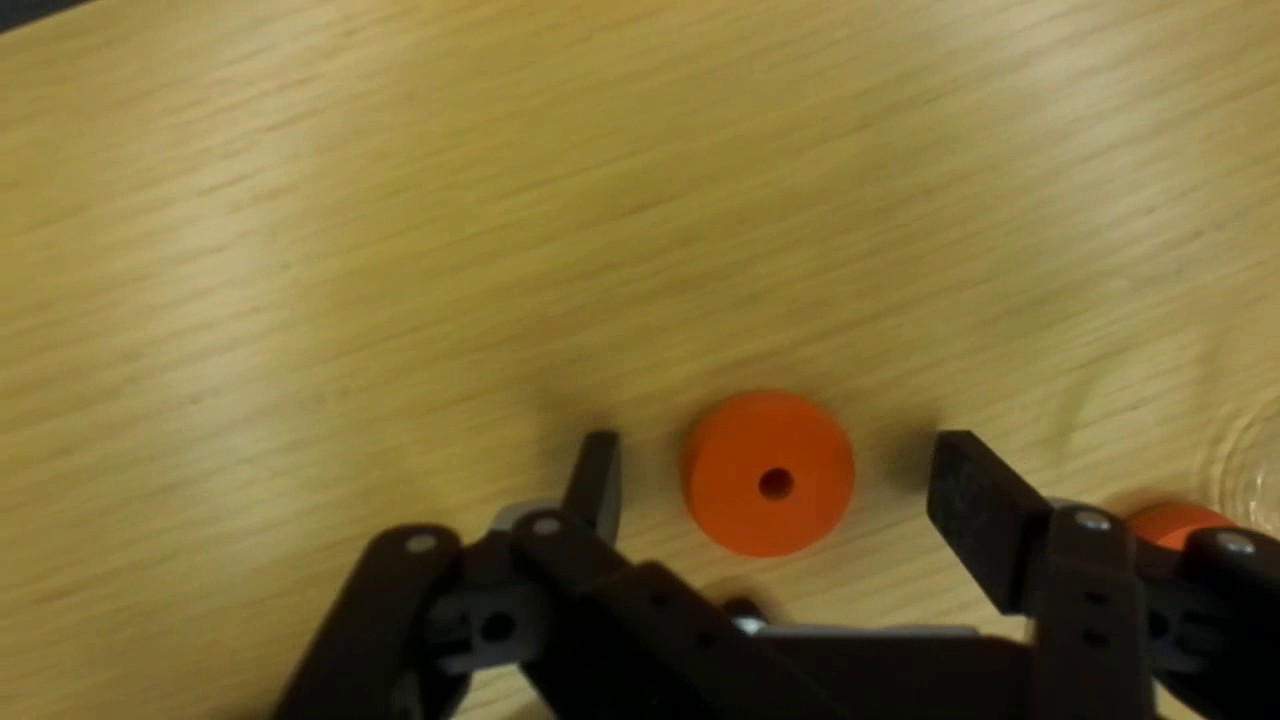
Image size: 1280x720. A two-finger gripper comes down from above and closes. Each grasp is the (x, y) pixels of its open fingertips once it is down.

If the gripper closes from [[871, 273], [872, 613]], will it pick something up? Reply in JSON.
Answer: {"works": false, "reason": "slips"}

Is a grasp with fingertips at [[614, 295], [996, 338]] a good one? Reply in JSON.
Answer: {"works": false, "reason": "misses"}

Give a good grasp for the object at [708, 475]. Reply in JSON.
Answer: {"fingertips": [[646, 531], [880, 395]]}

